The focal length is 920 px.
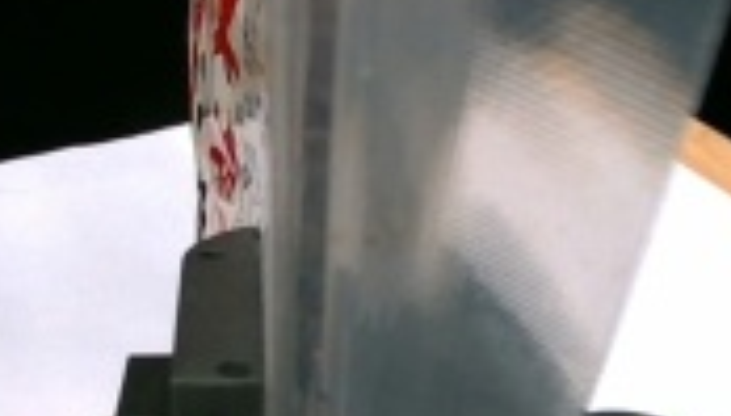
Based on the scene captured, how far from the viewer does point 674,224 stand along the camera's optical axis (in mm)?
513

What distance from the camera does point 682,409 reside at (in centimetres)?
40.1

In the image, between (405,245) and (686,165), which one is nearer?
(405,245)

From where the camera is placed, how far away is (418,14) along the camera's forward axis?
0.050 meters

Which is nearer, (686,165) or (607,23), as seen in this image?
(607,23)

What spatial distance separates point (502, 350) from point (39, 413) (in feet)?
1.157

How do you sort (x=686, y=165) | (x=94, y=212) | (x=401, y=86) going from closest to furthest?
1. (x=401, y=86)
2. (x=94, y=212)
3. (x=686, y=165)

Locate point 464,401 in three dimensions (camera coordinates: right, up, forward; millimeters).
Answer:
(7, -14, 65)

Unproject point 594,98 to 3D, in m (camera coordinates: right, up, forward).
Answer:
(0.013, 0.006, 0.055)

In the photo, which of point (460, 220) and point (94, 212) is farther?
point (94, 212)

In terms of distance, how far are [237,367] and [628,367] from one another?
0.363 metres

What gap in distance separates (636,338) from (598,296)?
391mm

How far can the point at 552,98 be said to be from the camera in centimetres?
5.5

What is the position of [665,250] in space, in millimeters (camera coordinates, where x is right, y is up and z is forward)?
(153, -22, 494)

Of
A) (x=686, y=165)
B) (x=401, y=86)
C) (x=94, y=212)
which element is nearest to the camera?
(x=401, y=86)

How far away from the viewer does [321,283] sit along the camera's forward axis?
59 mm

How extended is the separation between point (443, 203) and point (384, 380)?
1.3 centimetres

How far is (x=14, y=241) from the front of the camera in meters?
0.470

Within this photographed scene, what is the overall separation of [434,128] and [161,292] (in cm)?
40.7

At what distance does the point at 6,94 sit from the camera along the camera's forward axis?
1.199 metres

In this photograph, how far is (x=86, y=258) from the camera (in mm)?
460

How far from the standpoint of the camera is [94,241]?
474mm
